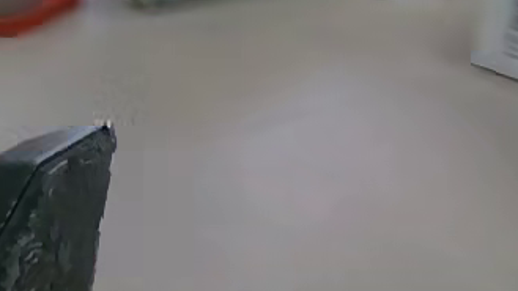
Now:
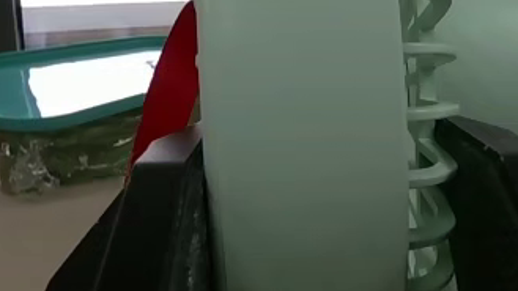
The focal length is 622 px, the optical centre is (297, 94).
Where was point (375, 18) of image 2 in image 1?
out of view
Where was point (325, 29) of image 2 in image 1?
out of view
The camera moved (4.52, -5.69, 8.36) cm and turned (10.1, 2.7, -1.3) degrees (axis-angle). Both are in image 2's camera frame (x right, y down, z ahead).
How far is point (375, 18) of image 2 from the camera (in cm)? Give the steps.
Same point in image 1: out of view, so can't triangulate
Depth ≈ 7.3 cm
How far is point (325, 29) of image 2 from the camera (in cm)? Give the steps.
Same point in image 1: out of view, so can't triangulate
Depth ≈ 7.2 cm
